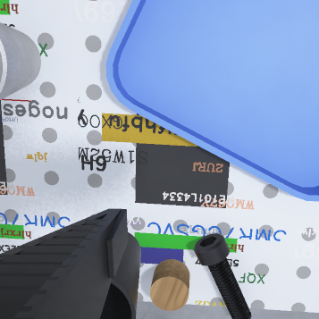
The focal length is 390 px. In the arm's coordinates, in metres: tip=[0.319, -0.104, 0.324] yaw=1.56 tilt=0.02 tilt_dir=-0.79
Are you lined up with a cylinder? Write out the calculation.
Cylinder: pixel (170, 285)
Going straight down, the gripper lands at: (211, 116)
Error right in the picture: about -0.038 m
Error up in the picture: about -0.152 m
Picture right, in the arm's axes = (cos(yaw), sin(yaw)) = (cos(1.56), sin(1.56)) = (0.011, 1.000)
Picture up, in the arm's axes = (-sin(yaw), cos(yaw)) = (-1.000, 0.011)
Move = error right * picture right + error up * picture up = -0.038 * (0.011, 1.000) + (-0.152) * (-1.000, 0.011) = (0.152, -0.040) m
Target = tip + move = (0.319, -0.104) + (0.152, -0.040) = (0.471, -0.144) m
Distance to move = sqrt(0.152^2 + (-0.040)^2) = 0.157 m
Lined up (within 0.02 m)? 0.157 >= 0.02, so no
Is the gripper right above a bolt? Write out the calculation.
Bolt: pixel (222, 273)
Going straight down, the gripper lands at: (211, 116)
Error right in the picture: about 0.011 m
Error up in the picture: about -0.144 m
Picture right, in the arm's axes = (cos(yaw), sin(yaw)) = (cos(1.56), sin(1.56)) = (0.011, 1.000)
Picture up, in the arm's axes = (-sin(yaw), cos(yaw)) = (-1.000, 0.011)
Move = error right * picture right + error up * picture up = 0.011 * (0.011, 1.000) + (-0.144) * (-1.000, 0.011) = (0.144, 0.009) m
Target = tip + move = (0.319, -0.104) + (0.144, 0.009) = (0.463, -0.095) m
Distance to move = sqrt(0.144^2 + 0.009^2) = 0.144 m
Lined up (within 0.02 m)? 0.144 >= 0.02, so no
